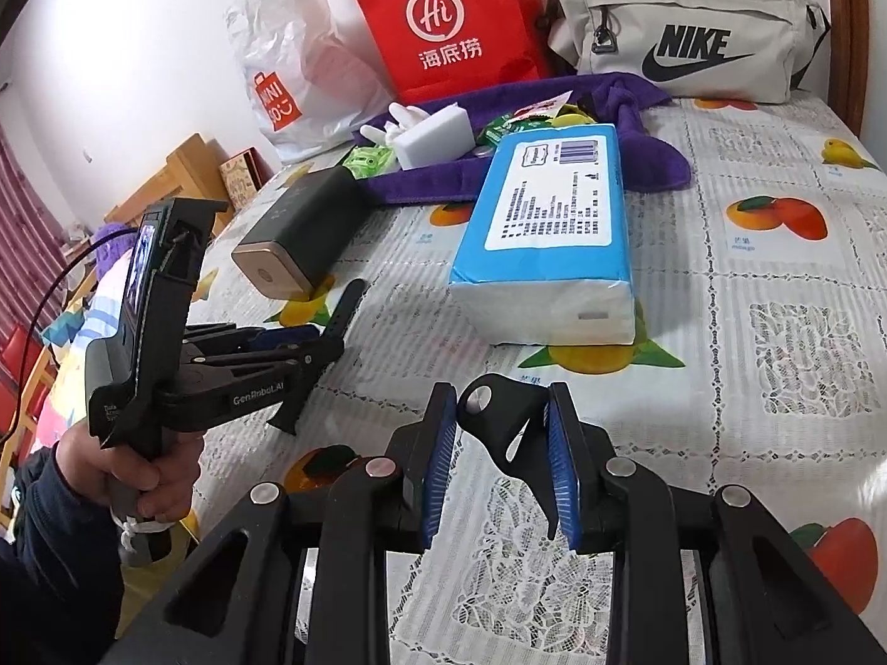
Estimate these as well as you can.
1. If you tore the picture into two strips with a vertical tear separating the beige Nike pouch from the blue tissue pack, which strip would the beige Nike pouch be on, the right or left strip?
right
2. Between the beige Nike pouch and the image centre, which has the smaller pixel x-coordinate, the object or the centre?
the centre
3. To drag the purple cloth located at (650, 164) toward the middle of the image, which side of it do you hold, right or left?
left
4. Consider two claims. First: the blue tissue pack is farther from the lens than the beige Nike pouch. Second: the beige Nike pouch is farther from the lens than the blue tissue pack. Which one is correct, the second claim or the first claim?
the second claim
